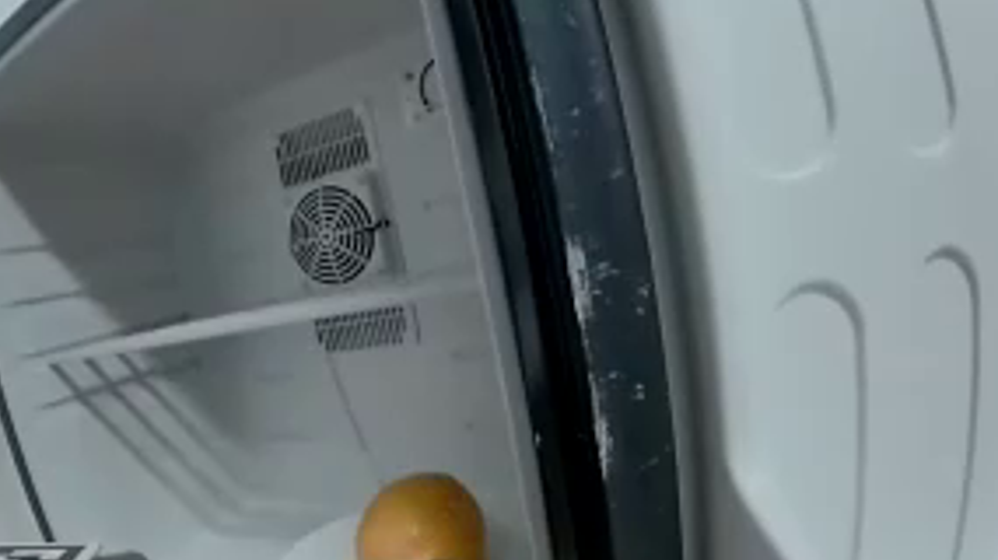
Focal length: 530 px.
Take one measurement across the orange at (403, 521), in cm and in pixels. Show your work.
Physical size ≈ 6.6 cm
Opposite edges: (358, 521), (484, 521)
Size in the image = 484 - 358 = 126 px
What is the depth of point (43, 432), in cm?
32.0
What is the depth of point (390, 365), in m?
0.42
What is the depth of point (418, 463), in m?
0.42
